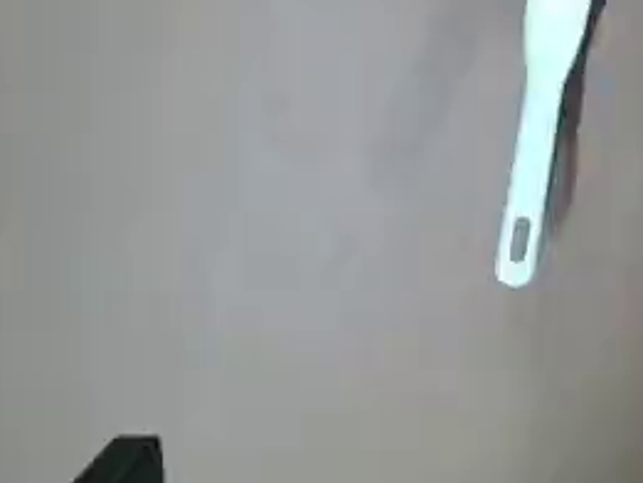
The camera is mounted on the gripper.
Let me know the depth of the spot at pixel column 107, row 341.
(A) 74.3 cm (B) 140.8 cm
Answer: A
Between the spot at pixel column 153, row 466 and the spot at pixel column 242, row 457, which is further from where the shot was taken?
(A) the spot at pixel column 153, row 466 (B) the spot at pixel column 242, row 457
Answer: B
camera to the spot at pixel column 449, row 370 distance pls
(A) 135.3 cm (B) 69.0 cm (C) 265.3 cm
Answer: B
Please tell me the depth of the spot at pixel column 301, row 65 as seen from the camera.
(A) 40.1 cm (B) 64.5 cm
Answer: B
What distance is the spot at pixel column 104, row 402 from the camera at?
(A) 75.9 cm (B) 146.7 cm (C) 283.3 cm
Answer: A
